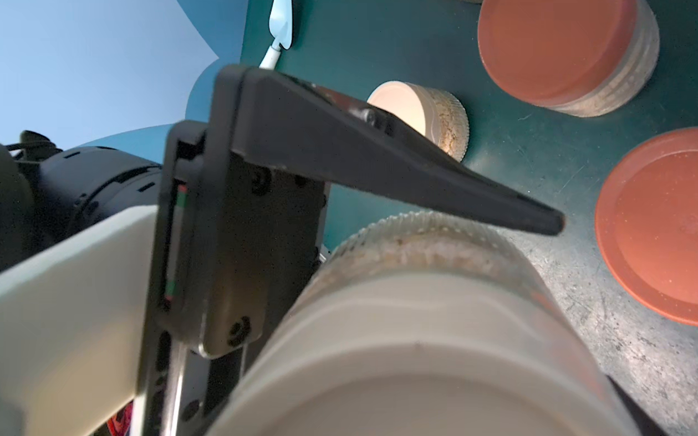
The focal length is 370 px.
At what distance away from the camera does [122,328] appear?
0.11 meters

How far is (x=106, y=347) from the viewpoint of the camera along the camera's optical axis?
10.4cm

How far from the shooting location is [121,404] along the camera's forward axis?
0.11 metres

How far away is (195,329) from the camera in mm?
106

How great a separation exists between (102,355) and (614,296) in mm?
304

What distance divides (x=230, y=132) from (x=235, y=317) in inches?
1.90

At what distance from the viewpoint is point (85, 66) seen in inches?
25.58

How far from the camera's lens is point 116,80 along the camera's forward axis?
0.68 metres

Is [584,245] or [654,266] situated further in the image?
[584,245]

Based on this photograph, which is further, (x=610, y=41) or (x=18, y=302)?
(x=610, y=41)

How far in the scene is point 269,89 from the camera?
0.290 feet

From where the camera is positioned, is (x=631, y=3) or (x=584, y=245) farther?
(x=584, y=245)

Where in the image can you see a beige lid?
(426,398)

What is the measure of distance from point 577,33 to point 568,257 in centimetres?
17.6

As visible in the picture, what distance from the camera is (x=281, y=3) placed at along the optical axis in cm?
56.0

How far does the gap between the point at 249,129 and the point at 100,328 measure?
2.21 inches

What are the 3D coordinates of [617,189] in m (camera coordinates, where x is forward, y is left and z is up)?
(0.161, -0.131, 0.013)

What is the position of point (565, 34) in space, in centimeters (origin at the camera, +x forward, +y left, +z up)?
(17.3, -11.4, 9.0)
